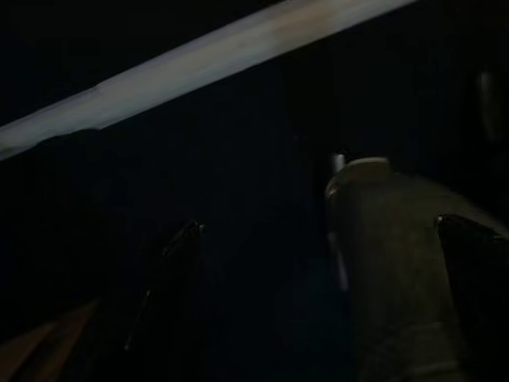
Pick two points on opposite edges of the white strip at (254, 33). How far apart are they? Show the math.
Physical span ~ 6.3 cm
Edges: (248, 17), (266, 60)
Span in the image = sqrt((266 - 248)**2 + (60 - 17)**2) = 47 px
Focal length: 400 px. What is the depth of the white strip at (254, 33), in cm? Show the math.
Distance from the camera = focal length * physical span / span in the image = 400 * 6.3 / 47 = 53.6 cm
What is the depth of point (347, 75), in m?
0.60
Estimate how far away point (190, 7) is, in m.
0.56
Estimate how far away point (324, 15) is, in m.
0.57
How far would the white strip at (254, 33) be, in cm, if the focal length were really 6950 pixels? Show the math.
Distance from the camera = focal length * physical span / span in the image = 6950 * 6.3 / 47 = 931.6 cm
